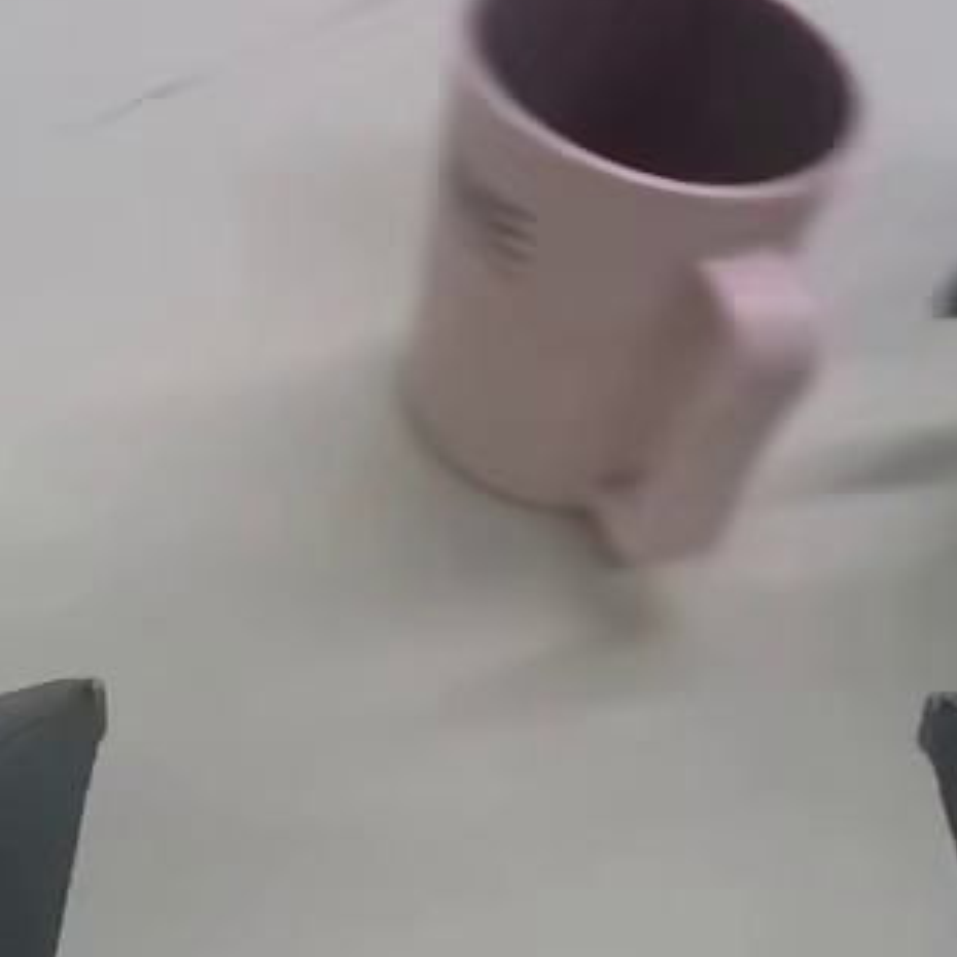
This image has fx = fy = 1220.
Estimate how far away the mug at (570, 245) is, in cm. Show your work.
Actual size ≈ 7.3 cm
Edges: (434, 223), (802, 284)
Size in the image = √((802 − 434)² + (284 − 223)²) = 373 px
Distance = focal length × actual size / size in the image = 1220 × 7.3 / 373 = 23.9 cm
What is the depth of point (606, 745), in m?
0.246
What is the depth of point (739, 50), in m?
0.247
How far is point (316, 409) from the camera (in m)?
0.286
